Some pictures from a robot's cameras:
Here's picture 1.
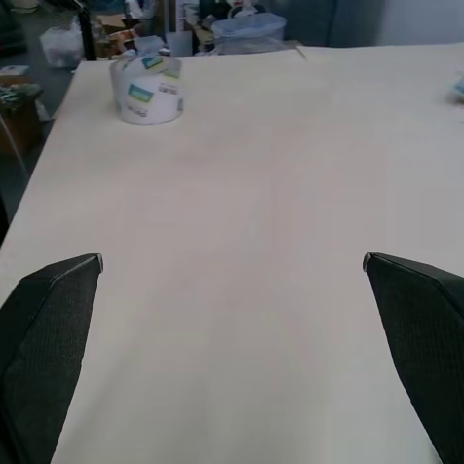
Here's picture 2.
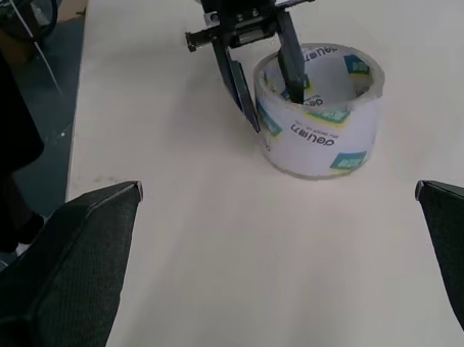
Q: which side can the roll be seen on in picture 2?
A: right
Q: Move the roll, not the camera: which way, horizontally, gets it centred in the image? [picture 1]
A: right
